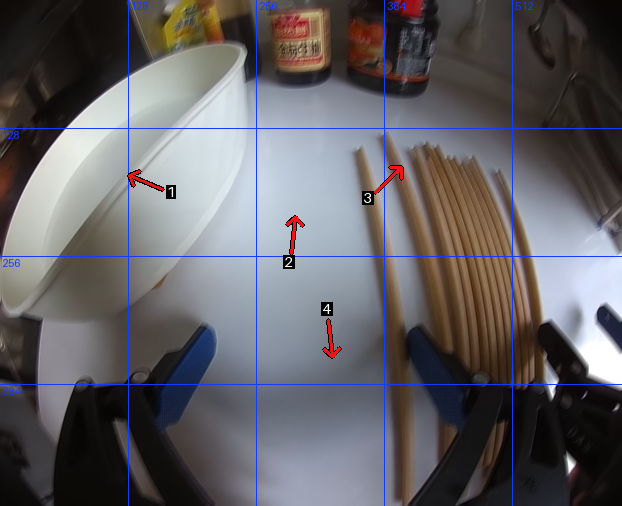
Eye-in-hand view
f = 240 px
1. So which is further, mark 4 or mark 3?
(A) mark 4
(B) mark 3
B
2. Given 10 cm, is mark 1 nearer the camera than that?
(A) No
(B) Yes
B
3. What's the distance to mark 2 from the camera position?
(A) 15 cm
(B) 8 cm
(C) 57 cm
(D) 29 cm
A
